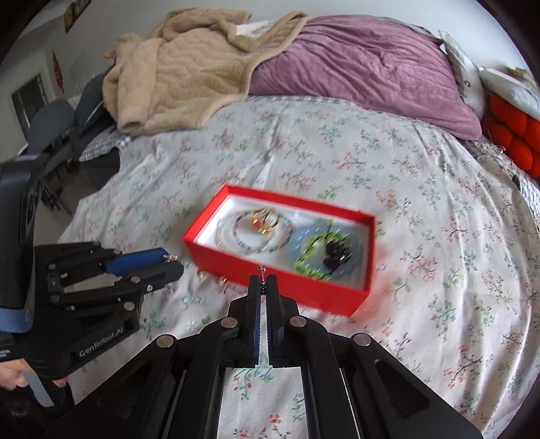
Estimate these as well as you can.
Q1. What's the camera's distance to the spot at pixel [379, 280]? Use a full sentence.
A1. In this image, the depth of the spot at pixel [379, 280] is roughly 200 millimeters.

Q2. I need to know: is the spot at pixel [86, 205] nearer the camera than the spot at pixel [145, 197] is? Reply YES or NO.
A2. NO

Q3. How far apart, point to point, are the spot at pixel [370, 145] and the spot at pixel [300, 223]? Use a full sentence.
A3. As the crow flies, the spot at pixel [370, 145] to the spot at pixel [300, 223] is 257 millimeters.

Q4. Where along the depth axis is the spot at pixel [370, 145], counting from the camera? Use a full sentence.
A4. From the lens, the spot at pixel [370, 145] is about 341 millimeters away.

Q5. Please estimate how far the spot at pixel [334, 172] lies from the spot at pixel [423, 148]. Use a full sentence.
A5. The Euclidean distance from the spot at pixel [334, 172] to the spot at pixel [423, 148] measures 221 millimeters.

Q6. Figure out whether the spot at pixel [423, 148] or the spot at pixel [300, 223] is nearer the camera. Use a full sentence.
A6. When the spot at pixel [300, 223] and the spot at pixel [423, 148] are compared by distance to the camera, the closer is the spot at pixel [300, 223].

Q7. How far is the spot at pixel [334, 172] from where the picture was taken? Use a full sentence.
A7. The distance between the lens and the spot at pixel [334, 172] is 324 millimeters.

